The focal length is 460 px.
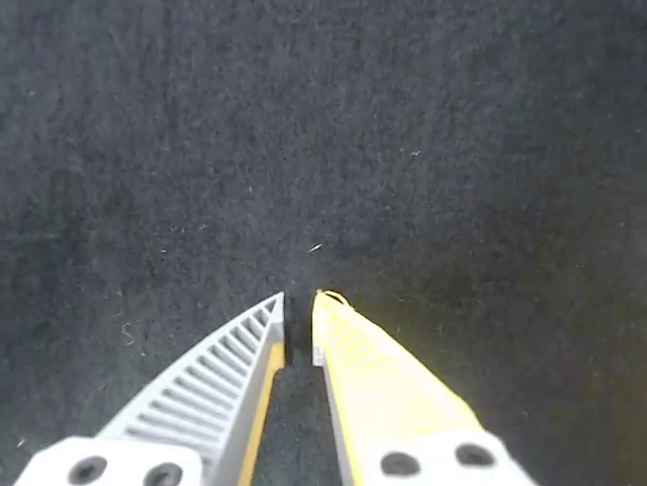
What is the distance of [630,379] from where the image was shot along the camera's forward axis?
0.14 m

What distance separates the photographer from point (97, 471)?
0.235 ft

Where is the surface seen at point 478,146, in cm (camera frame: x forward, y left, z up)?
(13.6, -4.9, 2.7)

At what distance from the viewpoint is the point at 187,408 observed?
3.38 inches

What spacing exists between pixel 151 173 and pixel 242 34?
51 millimetres

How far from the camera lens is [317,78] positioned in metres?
0.14

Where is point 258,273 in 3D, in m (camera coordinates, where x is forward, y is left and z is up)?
(0.141, 0.017, -0.011)

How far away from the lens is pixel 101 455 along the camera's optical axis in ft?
0.23

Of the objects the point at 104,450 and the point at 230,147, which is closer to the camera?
the point at 104,450

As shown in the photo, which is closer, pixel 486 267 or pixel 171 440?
pixel 171 440

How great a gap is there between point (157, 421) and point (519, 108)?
0.408 ft

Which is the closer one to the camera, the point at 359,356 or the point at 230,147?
the point at 359,356

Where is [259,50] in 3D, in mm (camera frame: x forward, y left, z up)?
(140, 16, 57)

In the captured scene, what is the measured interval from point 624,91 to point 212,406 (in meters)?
0.14

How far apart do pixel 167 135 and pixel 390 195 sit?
2.80 inches

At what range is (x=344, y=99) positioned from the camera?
0.14m

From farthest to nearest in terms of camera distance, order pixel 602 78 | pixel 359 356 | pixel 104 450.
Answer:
pixel 602 78, pixel 359 356, pixel 104 450

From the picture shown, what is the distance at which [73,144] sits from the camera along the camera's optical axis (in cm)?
14.4

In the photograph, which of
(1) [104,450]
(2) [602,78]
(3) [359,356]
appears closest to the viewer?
(1) [104,450]

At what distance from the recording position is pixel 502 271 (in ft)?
0.45

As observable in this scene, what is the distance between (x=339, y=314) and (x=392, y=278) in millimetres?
26

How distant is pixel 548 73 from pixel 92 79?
0.14 meters

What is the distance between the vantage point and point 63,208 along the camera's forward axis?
145 mm
